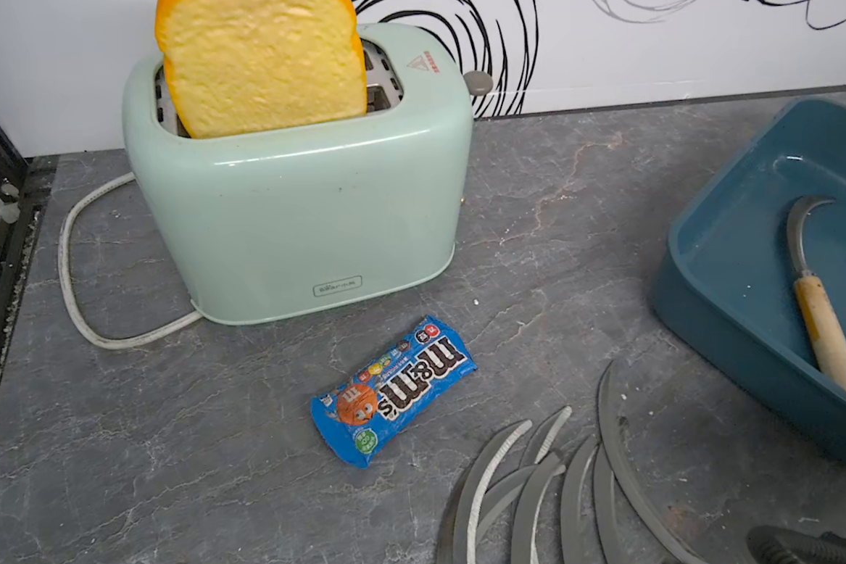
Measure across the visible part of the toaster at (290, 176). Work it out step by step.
True size ~ 20.6 cm
Edges: (143, 196), (467, 153)
Apparent size = sqrt((467 - 143)**2 + (196 - 153)**2) = 327 px
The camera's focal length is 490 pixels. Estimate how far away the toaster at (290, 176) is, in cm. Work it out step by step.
Distance = focal length * true size / apparent size = 490 * 20.6 / 327 = 30.9 cm
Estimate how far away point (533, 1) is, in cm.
52.7
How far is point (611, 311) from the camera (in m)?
0.441
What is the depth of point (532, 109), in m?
0.626
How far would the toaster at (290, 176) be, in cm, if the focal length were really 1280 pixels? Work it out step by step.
Distance = focal length * true size / apparent size = 1280 * 20.6 / 327 = 80.6 cm
